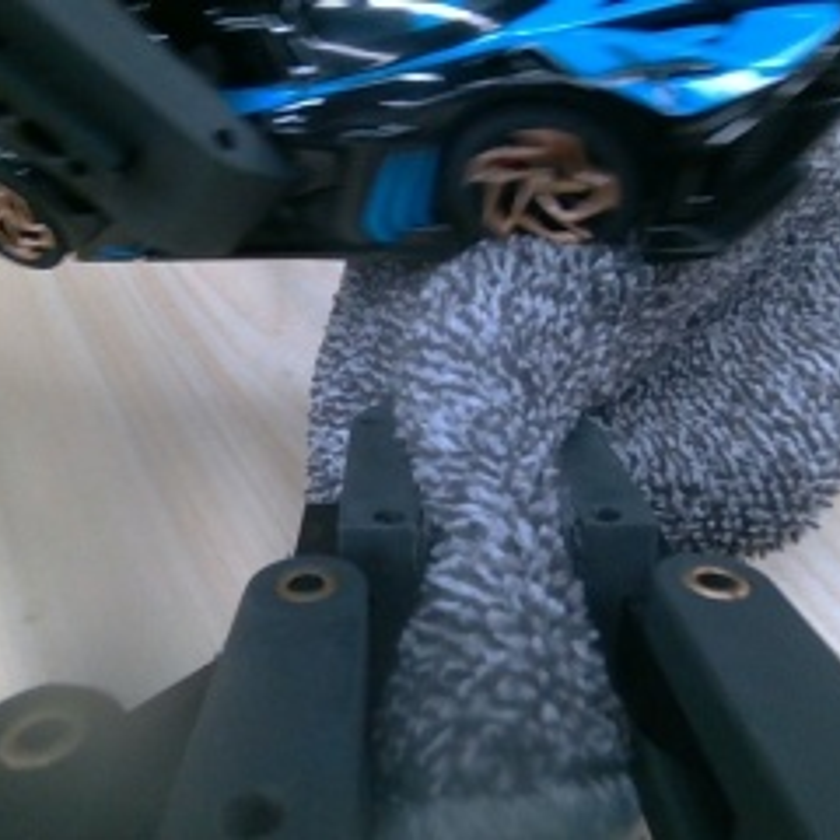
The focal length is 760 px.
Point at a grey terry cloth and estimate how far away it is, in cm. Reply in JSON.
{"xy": [729, 358], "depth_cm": 10.4}
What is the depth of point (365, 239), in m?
0.10
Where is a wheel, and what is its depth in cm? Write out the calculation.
Position in the image: (540, 169)
Edge pixels: (446, 167), (638, 181)
Size in the image = sqrt((638 - 446)^2 + (181 - 167)^2) = 193 px
Real size: about 2.3 cm
Depth = focal length * real size / size in the image = 760 * 2.3 / 193 = 9.1 cm
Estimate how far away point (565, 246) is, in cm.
8.4
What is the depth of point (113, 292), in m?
0.23
